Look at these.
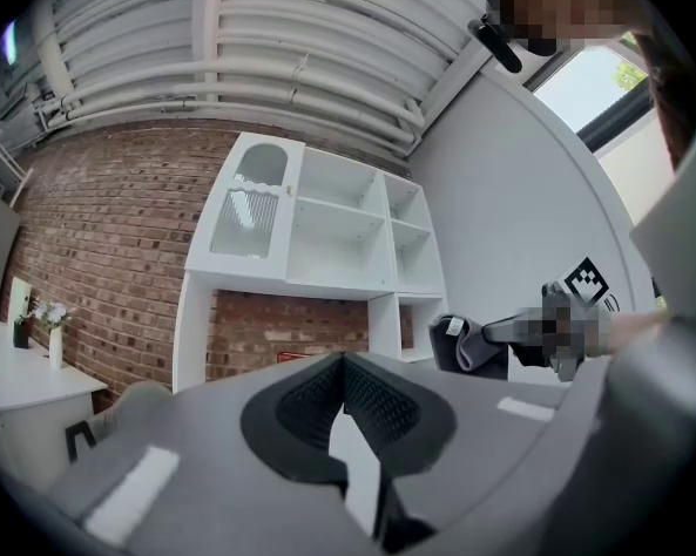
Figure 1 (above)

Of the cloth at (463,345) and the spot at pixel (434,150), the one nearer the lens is the cloth at (463,345).
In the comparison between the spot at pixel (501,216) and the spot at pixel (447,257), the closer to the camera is the spot at pixel (501,216).
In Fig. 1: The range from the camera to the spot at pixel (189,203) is 28.0 inches.
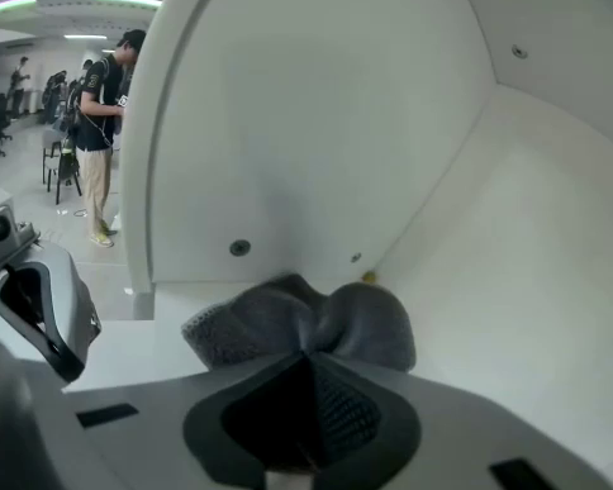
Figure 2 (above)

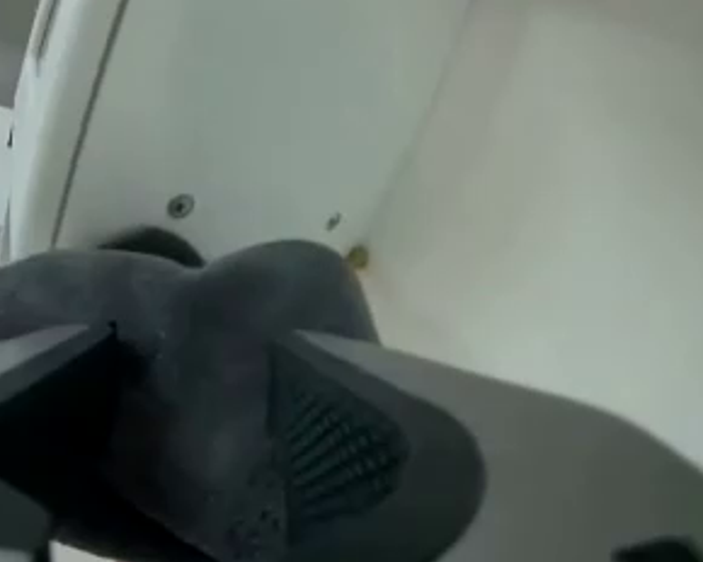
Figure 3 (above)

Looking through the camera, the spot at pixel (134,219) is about 5.9 inches away.
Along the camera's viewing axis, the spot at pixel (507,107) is 10.0 inches out.
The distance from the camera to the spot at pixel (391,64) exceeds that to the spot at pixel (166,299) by 4.3 inches.
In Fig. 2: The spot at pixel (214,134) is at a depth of 3.2 inches.
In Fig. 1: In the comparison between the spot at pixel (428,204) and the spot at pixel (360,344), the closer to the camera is the spot at pixel (360,344).
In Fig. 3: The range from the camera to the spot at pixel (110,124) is 4.4 inches.
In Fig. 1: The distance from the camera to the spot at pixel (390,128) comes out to 43.7 inches.
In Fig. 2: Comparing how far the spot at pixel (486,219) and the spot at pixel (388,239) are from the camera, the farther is the spot at pixel (388,239).
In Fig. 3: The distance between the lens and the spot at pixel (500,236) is 10.7 inches.
